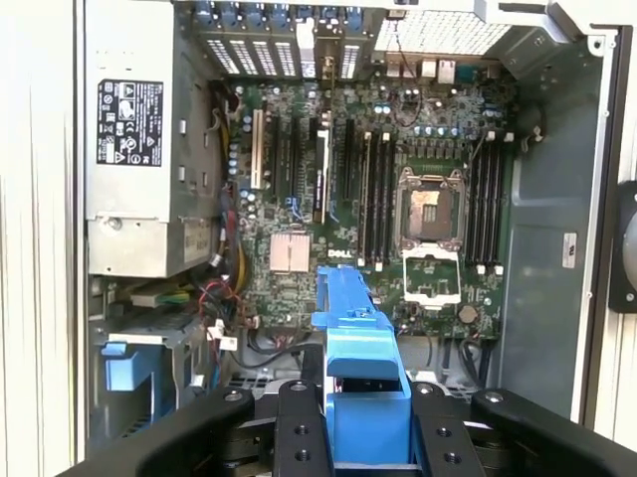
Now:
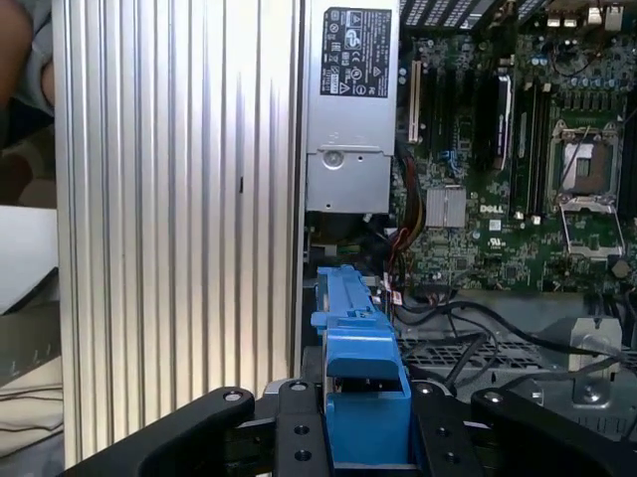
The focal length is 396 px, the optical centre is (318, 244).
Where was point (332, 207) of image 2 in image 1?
[113, 270]
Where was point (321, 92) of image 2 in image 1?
[98, 162]
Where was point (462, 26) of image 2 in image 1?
[304, 75]
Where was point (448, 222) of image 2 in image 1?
[292, 266]
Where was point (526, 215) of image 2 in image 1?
[368, 261]
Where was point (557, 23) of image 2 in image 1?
[397, 74]
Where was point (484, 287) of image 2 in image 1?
hidden
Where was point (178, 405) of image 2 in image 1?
hidden
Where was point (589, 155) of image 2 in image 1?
[435, 202]
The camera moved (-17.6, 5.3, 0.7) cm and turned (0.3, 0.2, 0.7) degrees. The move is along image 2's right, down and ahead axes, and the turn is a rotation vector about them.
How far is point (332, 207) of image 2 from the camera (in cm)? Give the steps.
Same point in image 1: (113, 270)
Lens distortion: small
Corrected for the turn = (113, 270) rotated by (-0.3, -0.2, -0.7) degrees = (112, 275)
Disparity in x = 112 - 332 = -220 px
Pixels from centre = 112 - 318 = -206 px
Depth = (focal length · move right - pixels from centre · move ahead) / disparity = (396 · (-17.6) - (-206) · 0.7) / (-220) = (-6969.6 - (-144.2)) / (-220) = -6825.4 / (-220) = 31.0 cm
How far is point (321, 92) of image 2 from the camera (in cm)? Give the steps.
Same point in image 1: (98, 162)
Lens distortion: small
Corrected for the turn = (98, 162) rotated by (-0.3, -0.2, -0.7) degrees = (95, 167)
Disparity in x = 95 - 321 = -226 px
Pixels from centre = 95 - 318 = -223 px
Depth = (focal length · move right - pixels from centre · move ahead) / disparity = (396 · (-17.6) - (-223) · 0.7) / (-226) = (-6969.6 - (-156.1)) / (-226) = -6813.5 / (-226) = 30.1 cm
